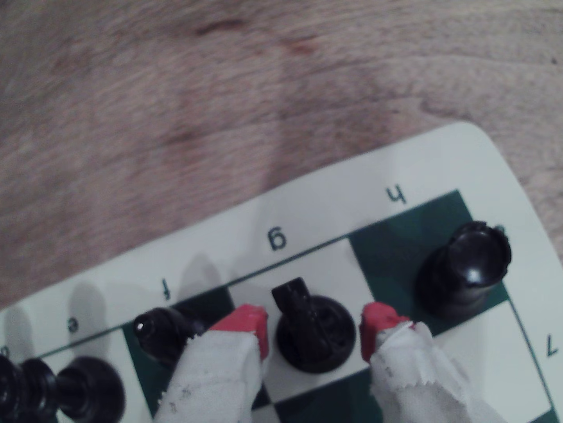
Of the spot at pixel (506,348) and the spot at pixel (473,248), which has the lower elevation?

the spot at pixel (506,348)

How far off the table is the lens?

around 137 mm

